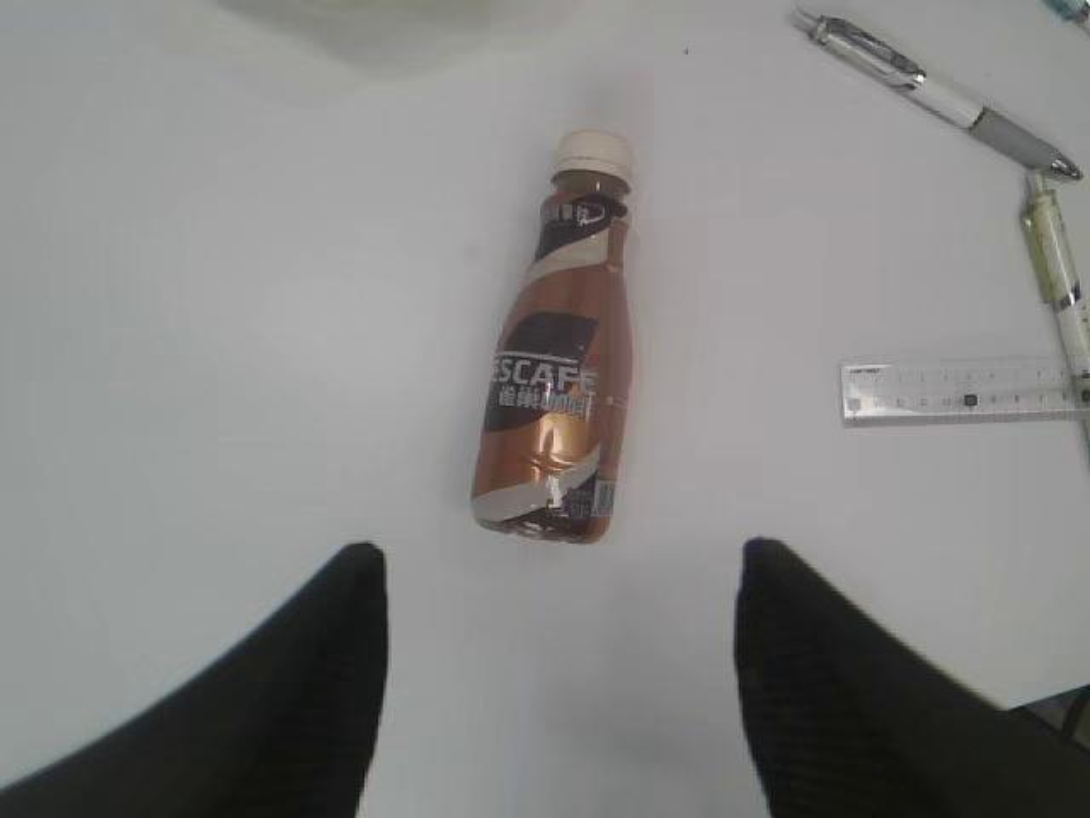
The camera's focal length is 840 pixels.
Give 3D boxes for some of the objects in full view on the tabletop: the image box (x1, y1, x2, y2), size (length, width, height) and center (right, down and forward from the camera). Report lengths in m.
1. brown coffee bottle: [472, 131, 634, 542], [0.159, 0.053, 0.058], [0.009, -0.031, 0.344] m

